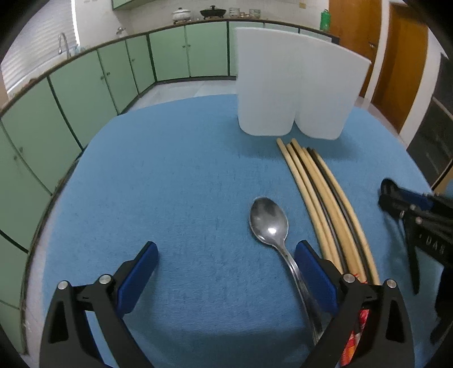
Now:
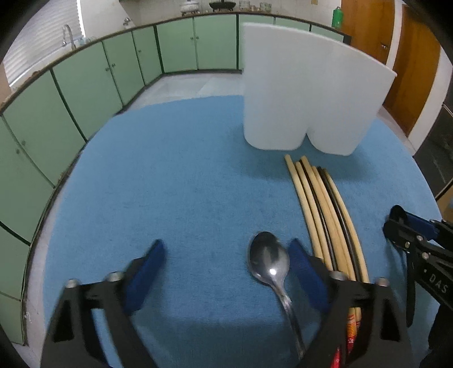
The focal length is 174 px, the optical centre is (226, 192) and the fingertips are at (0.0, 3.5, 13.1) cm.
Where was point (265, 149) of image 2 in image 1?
[259, 135]
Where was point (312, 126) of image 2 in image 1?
[299, 114]
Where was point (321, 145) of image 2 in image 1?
[308, 131]
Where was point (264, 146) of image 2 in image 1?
[257, 133]
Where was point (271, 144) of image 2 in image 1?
[264, 131]
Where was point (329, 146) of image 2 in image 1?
[316, 131]
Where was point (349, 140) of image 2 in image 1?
[334, 125]
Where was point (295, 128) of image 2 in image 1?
[284, 116]
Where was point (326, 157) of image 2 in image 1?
[314, 140]
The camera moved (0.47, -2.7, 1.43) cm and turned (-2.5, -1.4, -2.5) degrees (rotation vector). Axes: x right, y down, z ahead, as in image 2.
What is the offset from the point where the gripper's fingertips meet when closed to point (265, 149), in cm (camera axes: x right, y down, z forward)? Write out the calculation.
In image 1: (259, 135)
Lens distortion: too large to triangulate
Estimated depth ≈ 16.6 cm
Right of the camera ≈ 4.0 cm
Down from the camera ≈ -4.3 cm
Offset = (right, down, depth) − fingertips = (4.0, -4.3, 16.6) − (0.0, 3.5, 13.1) = (4.0, -7.8, 3.5) cm
Between the fingers? no
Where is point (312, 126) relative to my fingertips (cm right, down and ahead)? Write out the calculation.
In image 1: (299, 114)
Lens distortion: too large to triangulate
Estimated depth ≈ 14.1 cm
Right of the camera ≈ 8.1 cm
Down from the camera ≈ -6.2 cm
Offset = (right, down, depth) − fingertips = (8.1, -6.2, 14.1) − (0.0, 3.5, 13.1) = (8.1, -9.7, 1.0) cm
Between the fingers? no
